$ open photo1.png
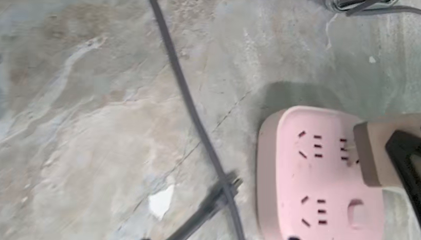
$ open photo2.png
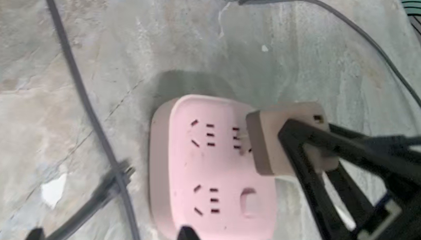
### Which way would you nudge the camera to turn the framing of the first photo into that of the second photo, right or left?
right

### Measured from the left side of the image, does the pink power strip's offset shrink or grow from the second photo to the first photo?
grow

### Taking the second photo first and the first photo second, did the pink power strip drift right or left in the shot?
right

